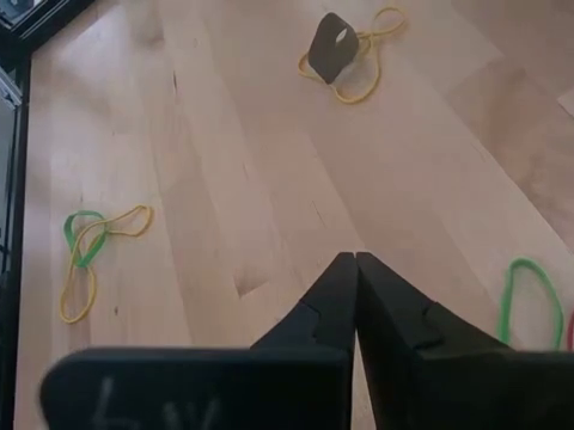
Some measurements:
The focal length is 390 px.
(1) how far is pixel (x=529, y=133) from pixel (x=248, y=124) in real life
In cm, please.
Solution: 21 centimetres
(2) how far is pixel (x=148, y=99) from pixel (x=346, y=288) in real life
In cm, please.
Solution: 40 centimetres
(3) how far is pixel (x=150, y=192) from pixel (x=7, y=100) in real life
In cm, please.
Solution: 37 centimetres
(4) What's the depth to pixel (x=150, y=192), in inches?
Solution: 14 inches
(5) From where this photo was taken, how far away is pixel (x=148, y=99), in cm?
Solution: 42 centimetres
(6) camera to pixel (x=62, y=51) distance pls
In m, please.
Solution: 0.58 metres
